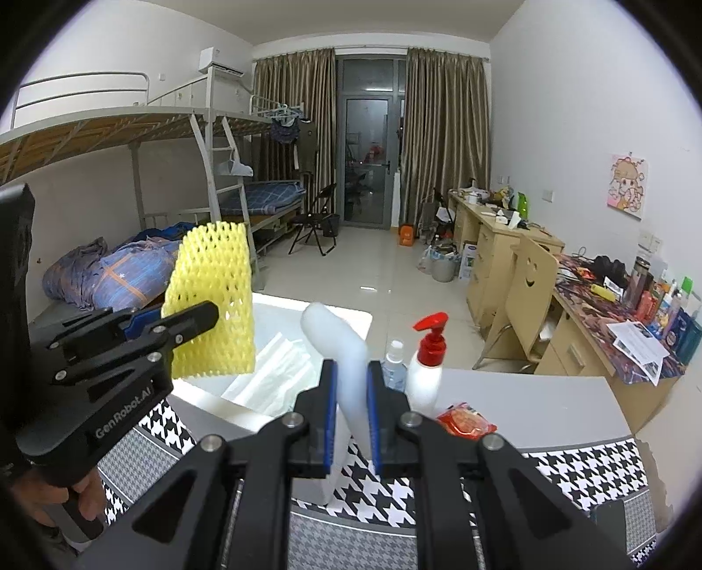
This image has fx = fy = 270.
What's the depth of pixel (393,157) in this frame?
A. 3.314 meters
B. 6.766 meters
A. 3.314 meters
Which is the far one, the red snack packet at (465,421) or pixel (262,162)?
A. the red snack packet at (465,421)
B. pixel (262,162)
B. pixel (262,162)
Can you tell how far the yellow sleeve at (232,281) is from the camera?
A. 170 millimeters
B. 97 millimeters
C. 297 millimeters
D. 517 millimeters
A. 170 millimeters
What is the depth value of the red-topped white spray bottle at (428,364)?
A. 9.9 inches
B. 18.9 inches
A. 9.9 inches
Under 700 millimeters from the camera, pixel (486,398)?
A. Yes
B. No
A. Yes
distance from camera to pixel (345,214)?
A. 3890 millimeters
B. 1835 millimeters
A. 3890 millimeters
